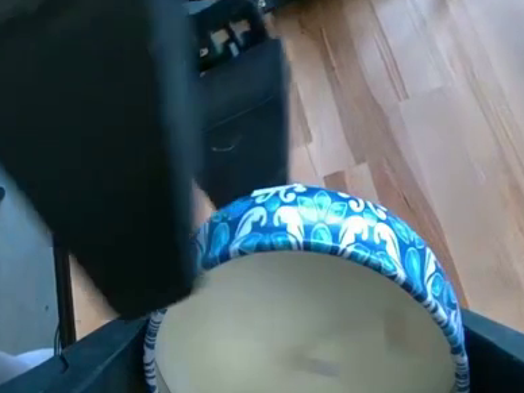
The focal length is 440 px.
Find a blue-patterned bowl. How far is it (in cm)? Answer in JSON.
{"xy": [305, 359], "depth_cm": 9.4}
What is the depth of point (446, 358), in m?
0.08
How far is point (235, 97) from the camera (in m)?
0.14
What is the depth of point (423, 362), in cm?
8.6
